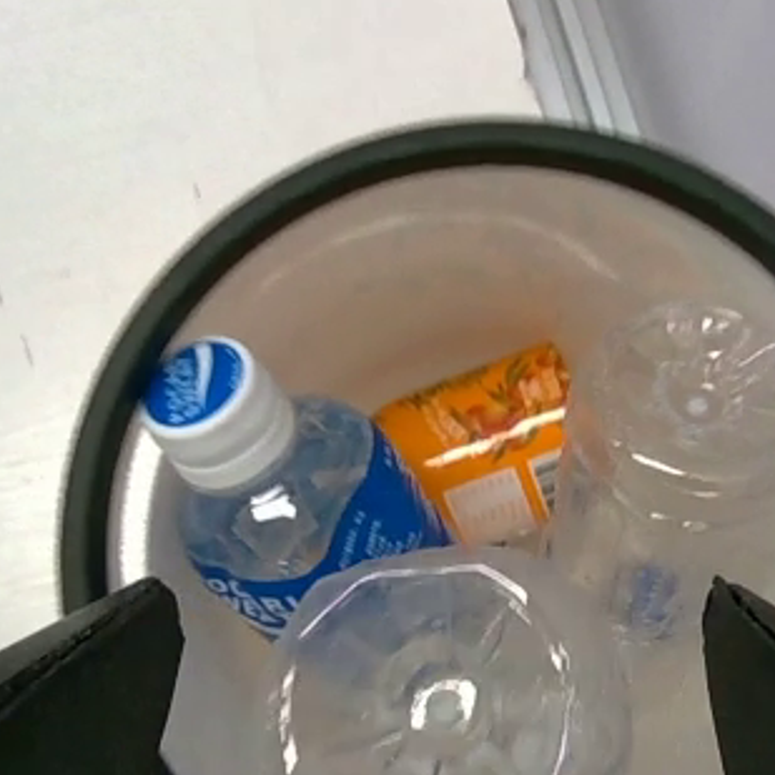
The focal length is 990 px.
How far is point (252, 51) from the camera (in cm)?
47.9
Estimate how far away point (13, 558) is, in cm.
45.5
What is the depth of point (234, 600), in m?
0.23
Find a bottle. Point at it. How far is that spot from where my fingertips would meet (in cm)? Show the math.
Where the fingertips would meet: pixel (440, 603), depth ~ 14.9 cm
Bottle: pixel (299, 492), depth ~ 23.5 cm
Forward = object depth - fingertip depth = 23.5 - 14.9 = 8.6 cm
Right of the fingertips ~ -3.7 cm
Down from the fingertips ~ -1.7 cm
Straight-line distance = sqrt(forward**2 + right**2 + down**2) = sqrt(8.6**2 + (-3.7)**2 + (-1.7)**2) = 9.5 cm
